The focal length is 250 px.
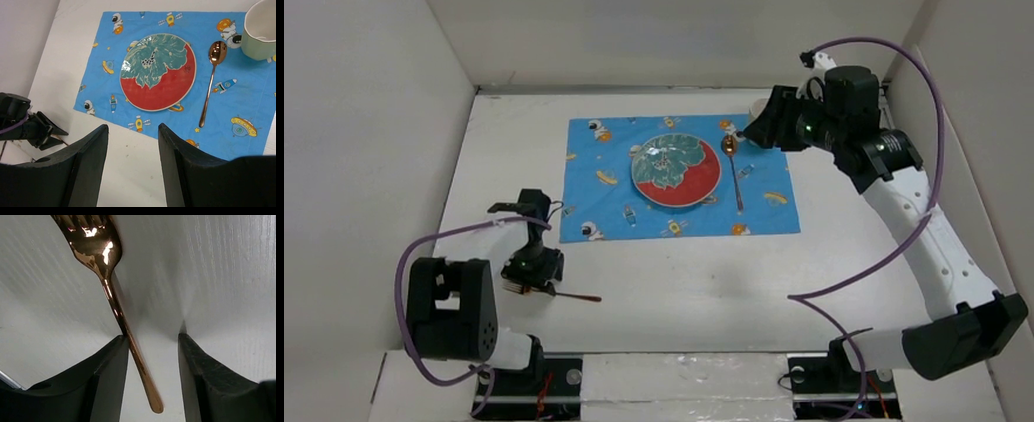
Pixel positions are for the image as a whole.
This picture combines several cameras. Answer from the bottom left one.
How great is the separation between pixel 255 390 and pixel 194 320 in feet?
0.32

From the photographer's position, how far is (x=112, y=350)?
0.373ft

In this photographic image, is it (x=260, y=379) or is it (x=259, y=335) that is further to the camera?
(x=260, y=379)

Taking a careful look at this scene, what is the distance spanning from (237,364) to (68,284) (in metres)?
0.11

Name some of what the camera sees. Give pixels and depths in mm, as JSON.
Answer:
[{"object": "copper-coloured fork", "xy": [93, 239], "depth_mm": 105}, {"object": "dinner table", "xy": [253, 252], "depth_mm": 98}]

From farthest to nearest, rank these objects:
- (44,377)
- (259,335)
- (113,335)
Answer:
1. (44,377)
2. (113,335)
3. (259,335)

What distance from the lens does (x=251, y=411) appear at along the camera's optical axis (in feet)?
0.13

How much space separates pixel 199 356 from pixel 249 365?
2.83 inches

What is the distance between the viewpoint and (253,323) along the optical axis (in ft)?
0.42

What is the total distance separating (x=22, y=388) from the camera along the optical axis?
228 mm

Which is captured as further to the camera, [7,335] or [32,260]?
[7,335]

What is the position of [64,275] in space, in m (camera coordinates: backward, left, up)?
(-0.125, 0.036, 0.022)

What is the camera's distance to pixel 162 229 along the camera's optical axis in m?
0.10

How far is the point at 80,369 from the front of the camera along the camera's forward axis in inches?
3.64

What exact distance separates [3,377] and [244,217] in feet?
0.72

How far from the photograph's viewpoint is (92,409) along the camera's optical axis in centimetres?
7.8

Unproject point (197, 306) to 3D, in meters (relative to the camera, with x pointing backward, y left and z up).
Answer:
(-0.125, -0.031, 0.006)

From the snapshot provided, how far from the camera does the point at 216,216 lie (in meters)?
0.09
